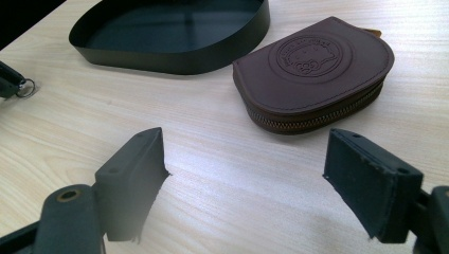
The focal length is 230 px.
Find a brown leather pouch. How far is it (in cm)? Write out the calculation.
Position in the image: (309, 79)
Edges: (247, 108), (387, 44)
Apparent size = √((387 − 247)² + (108 − 44)²) = 154 px
Actual size ≈ 10.8 cm
Distance from the camera = focal length × actual size ÷ apparent size = 230 × 10.8 ÷ 154 = 16.1 cm
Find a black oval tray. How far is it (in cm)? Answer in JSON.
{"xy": [184, 37], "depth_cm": 28.6}
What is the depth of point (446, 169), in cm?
13.0
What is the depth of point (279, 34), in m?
0.242
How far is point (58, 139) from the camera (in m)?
0.241
